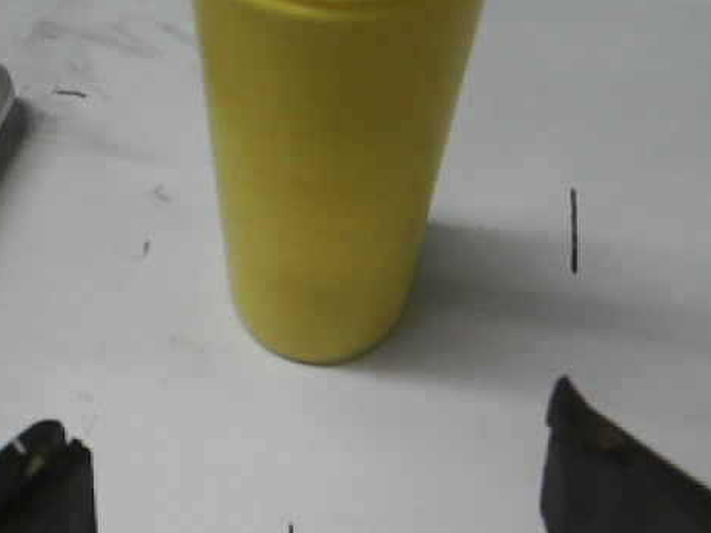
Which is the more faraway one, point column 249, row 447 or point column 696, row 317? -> point column 696, row 317
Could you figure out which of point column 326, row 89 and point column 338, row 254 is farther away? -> point column 338, row 254
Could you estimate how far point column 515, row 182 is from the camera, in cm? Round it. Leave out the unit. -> 30
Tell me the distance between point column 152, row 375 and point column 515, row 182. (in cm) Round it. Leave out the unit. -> 16
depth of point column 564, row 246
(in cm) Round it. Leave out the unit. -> 29
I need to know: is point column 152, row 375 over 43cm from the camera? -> no
